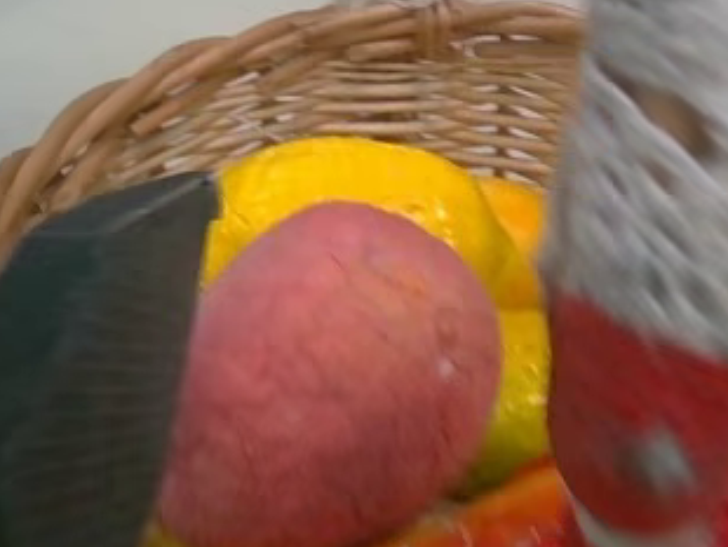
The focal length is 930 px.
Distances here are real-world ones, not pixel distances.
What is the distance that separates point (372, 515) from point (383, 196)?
0.07m

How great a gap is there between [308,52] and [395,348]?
11.2cm

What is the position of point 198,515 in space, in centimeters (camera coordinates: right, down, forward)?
(-2.5, 3.6, 14.8)

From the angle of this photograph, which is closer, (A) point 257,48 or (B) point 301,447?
(B) point 301,447

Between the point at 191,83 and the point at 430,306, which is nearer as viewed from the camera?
the point at 430,306

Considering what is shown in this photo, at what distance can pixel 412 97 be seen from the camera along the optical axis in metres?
0.25

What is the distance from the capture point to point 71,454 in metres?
0.07

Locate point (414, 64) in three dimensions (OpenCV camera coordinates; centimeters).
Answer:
(1.4, -5.7, 24.6)

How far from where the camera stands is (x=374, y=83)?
0.24 meters

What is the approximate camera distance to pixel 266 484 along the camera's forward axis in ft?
0.48

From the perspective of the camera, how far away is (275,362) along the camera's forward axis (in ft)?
0.48

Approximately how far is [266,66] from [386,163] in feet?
0.16

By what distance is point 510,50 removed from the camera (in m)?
0.25

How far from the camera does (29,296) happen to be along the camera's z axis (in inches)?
2.80

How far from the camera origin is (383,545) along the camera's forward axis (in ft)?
0.51

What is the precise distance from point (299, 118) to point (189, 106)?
0.097 feet

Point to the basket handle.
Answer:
(675, 158)
